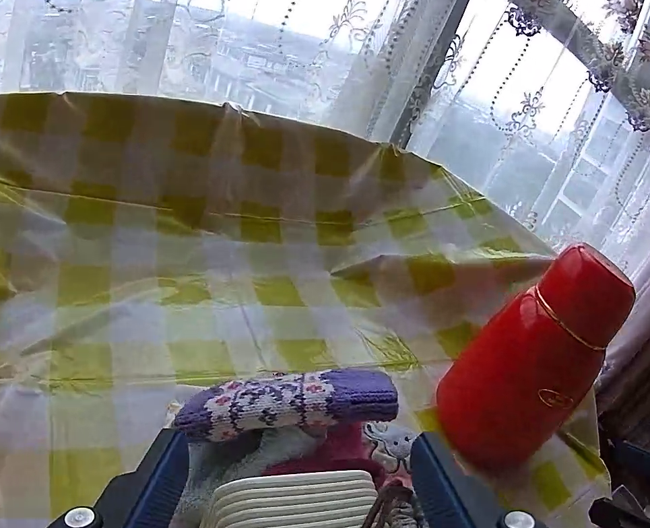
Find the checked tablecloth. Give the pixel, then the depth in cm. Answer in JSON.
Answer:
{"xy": [48, 292], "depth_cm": 35.4}

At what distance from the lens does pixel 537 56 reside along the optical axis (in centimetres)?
65.7

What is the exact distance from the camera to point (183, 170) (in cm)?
50.7

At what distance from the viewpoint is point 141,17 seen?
44.1cm

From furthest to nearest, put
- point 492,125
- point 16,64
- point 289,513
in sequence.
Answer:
point 492,125 → point 16,64 → point 289,513

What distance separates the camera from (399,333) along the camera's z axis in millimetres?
518

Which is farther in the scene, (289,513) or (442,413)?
(442,413)

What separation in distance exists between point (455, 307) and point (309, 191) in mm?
267

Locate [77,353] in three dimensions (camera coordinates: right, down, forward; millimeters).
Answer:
(-220, 73, 316)

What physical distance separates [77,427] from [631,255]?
1.470 m

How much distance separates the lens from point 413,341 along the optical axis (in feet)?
1.695

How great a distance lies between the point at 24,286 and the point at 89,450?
0.660 ft

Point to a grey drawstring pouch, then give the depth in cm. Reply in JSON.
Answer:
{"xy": [242, 458], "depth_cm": 21.5}

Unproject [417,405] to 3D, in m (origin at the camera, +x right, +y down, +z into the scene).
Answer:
(0.101, 0.149, 0.418)

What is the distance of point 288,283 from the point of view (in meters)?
0.525

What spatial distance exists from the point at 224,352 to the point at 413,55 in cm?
53.5

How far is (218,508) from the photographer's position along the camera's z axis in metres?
0.156

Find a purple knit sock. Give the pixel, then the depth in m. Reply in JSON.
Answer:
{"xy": [290, 401], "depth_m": 0.210}

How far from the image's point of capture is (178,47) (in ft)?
1.638

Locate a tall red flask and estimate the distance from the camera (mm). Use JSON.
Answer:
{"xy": [527, 359], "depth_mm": 332}

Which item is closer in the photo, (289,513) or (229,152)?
(289,513)
